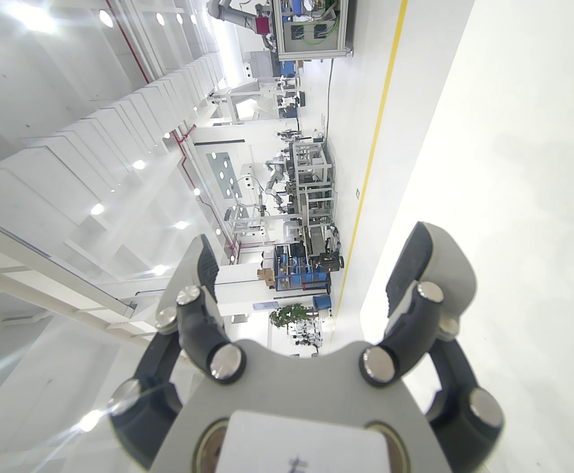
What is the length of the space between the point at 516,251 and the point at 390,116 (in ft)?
6.711

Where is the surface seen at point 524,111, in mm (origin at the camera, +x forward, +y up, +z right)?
(186, 102, 206)

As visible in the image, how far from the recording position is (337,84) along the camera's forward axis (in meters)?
3.382

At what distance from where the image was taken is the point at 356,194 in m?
2.969

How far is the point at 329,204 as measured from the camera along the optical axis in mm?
4578

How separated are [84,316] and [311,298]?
478.6 centimetres

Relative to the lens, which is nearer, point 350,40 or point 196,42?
point 350,40

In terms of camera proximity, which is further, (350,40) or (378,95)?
(350,40)

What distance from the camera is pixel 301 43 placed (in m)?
2.534

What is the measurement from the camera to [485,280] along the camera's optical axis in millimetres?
244

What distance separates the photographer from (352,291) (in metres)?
3.493

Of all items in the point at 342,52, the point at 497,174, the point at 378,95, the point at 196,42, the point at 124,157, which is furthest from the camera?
the point at 196,42

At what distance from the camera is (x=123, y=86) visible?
12.194 ft

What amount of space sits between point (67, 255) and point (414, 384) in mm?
5136

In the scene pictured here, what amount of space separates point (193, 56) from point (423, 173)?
23.829ft

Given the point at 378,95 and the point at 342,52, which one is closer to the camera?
the point at 378,95

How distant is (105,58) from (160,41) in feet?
4.669

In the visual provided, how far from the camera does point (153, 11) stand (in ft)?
13.196

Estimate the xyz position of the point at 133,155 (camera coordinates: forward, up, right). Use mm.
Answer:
(3384, 1111, -2898)

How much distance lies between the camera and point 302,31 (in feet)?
8.069

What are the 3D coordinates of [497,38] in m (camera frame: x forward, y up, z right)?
(0.203, 0.187, 0.197)

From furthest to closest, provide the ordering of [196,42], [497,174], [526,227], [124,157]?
[196,42]
[124,157]
[497,174]
[526,227]

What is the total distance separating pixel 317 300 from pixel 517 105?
5931 mm
